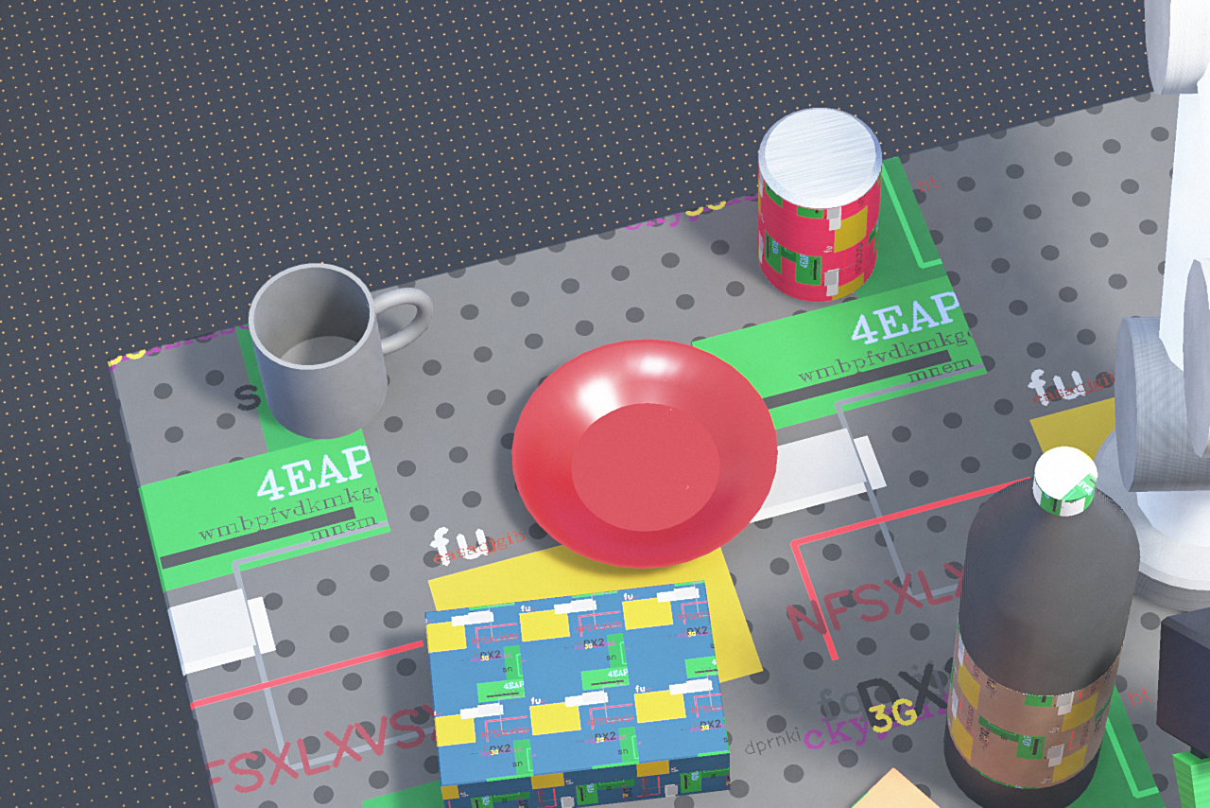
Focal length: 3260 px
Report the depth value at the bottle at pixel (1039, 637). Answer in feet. 5.4
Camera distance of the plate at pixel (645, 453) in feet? 6.5
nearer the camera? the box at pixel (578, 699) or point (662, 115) box at pixel (578, 699)
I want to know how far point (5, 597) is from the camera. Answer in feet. 8.9
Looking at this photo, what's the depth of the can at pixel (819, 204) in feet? 6.3
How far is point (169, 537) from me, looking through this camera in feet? 6.4
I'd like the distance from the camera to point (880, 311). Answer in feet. 6.6
